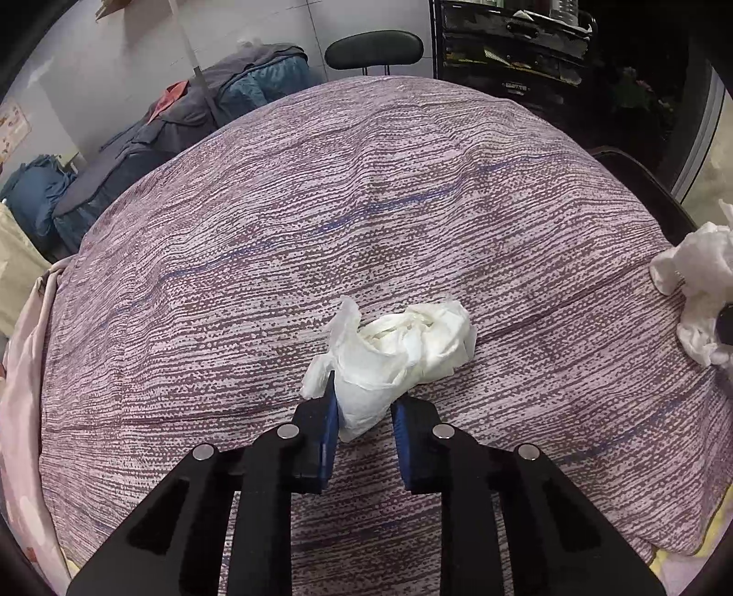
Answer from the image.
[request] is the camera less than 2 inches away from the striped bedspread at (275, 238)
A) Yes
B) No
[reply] B
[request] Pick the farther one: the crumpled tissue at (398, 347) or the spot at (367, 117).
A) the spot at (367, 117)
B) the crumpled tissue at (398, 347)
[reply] A
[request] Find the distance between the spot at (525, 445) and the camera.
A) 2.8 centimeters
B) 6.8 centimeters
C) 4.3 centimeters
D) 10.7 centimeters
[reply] B
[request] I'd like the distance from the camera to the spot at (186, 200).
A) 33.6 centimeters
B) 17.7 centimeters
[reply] B
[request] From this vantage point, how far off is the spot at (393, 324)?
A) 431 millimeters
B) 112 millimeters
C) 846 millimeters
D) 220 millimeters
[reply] B
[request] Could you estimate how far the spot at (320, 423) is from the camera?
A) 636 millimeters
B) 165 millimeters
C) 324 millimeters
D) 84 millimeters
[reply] D
